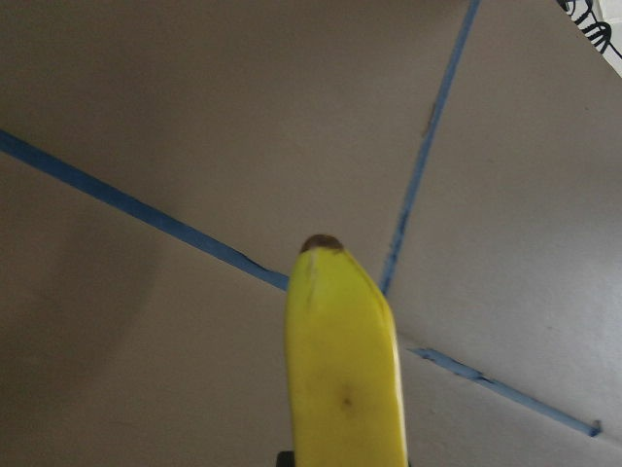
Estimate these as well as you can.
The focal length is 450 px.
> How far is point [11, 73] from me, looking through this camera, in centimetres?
approximately 23.3 centimetres
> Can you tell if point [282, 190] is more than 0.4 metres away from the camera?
no
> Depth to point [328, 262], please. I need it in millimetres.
approximately 143 millimetres
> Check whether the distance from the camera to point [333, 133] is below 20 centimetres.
no
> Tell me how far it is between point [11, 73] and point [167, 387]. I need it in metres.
approximately 0.192 metres
